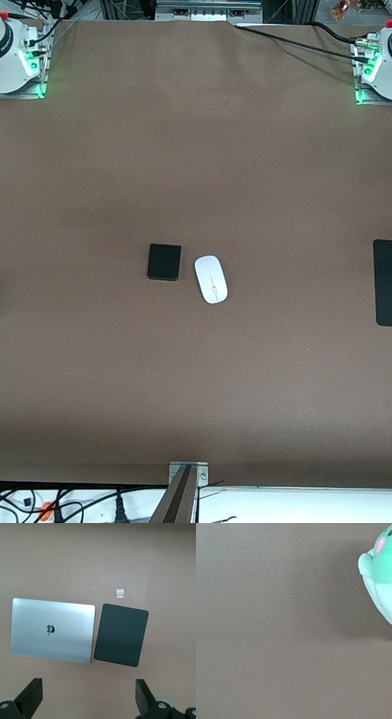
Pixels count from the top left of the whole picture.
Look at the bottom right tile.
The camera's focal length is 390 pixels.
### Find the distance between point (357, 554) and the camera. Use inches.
about 21.4 in

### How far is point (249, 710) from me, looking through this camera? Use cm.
about 60.2 cm

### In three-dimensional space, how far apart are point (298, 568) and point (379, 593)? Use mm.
about 179 mm

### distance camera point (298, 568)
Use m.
about 0.562 m

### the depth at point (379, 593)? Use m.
about 0.409 m

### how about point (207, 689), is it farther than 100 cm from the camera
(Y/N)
N

